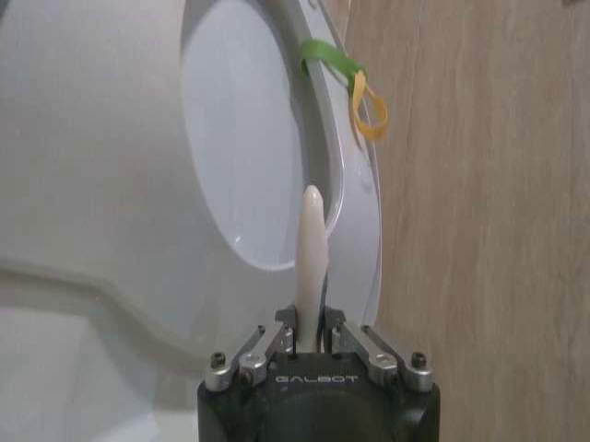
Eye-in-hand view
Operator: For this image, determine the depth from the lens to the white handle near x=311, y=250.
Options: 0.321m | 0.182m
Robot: 0.182m
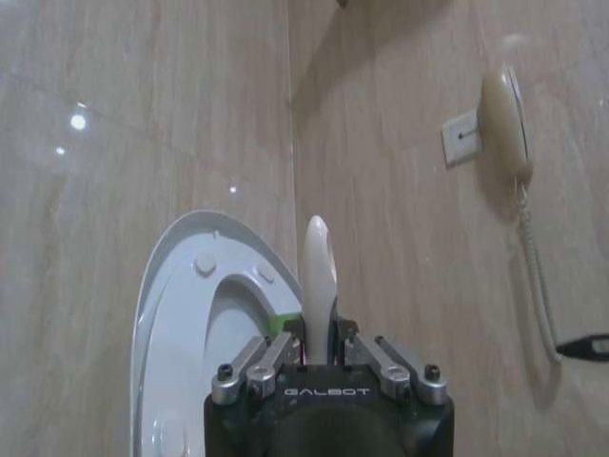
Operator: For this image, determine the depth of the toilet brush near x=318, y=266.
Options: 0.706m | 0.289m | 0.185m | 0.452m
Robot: 0.185m
